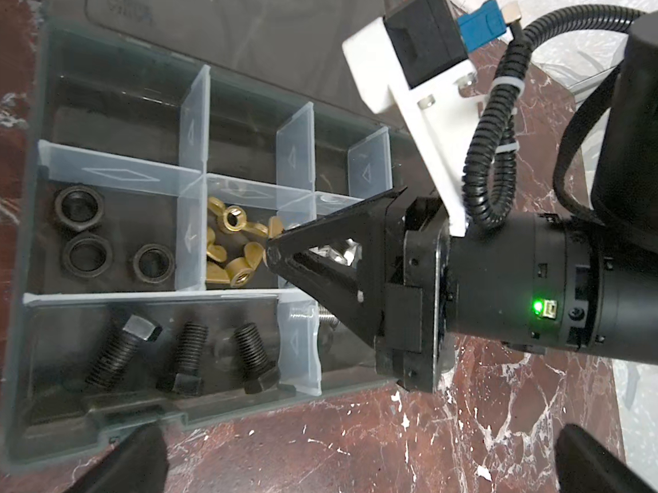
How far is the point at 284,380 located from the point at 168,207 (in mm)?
137

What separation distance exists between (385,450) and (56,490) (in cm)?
23.2

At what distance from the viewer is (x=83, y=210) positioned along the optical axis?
0.23m

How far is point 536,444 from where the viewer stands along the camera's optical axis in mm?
475

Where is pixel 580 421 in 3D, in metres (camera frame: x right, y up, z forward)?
(0.375, -0.243, 0.548)

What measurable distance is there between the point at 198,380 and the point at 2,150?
6.27 inches

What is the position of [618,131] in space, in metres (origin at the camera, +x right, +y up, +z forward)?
(0.093, 0.035, 0.114)

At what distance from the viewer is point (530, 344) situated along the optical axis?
6.30 inches

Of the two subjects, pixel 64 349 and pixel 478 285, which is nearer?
pixel 478 285

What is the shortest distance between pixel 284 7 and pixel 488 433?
459 mm

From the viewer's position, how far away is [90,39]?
0.709 ft

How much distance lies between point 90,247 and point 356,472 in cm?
25.0

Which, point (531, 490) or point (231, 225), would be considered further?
point (531, 490)

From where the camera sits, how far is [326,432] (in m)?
0.31

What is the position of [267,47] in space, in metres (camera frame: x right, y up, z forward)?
(-0.050, 0.158, 0.327)

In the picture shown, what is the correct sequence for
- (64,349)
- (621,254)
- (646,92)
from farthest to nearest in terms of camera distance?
1. (64,349)
2. (621,254)
3. (646,92)

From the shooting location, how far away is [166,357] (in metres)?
0.25

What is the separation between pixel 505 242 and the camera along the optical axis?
0.508ft

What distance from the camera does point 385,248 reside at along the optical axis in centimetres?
16.5

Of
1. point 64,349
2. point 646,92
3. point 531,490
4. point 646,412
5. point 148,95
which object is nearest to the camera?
point 646,92

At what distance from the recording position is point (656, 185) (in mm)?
107

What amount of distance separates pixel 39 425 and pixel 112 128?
159 mm

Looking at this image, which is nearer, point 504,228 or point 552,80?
point 504,228
